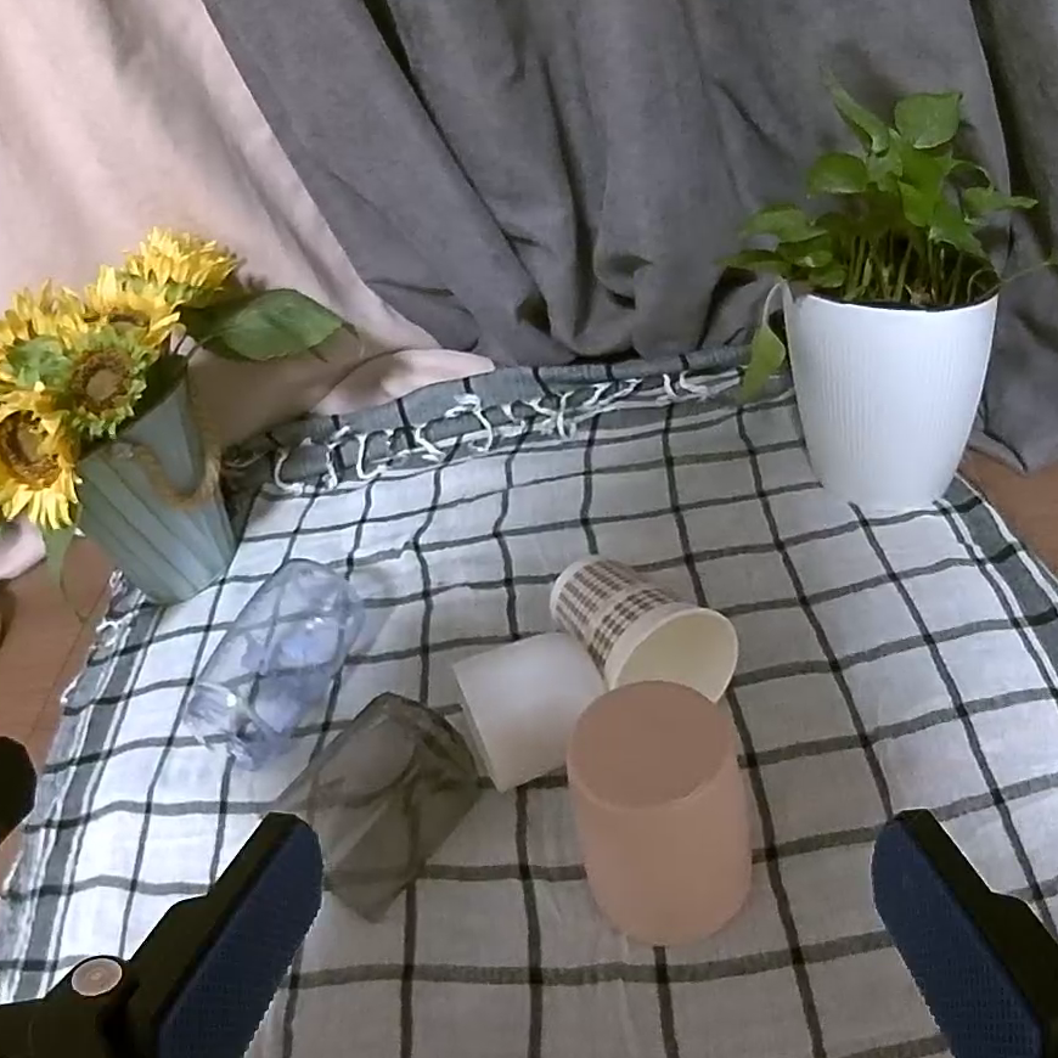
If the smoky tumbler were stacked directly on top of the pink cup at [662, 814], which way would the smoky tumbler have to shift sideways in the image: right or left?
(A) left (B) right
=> (B)
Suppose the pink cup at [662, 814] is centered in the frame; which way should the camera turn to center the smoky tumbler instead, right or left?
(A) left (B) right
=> (A)
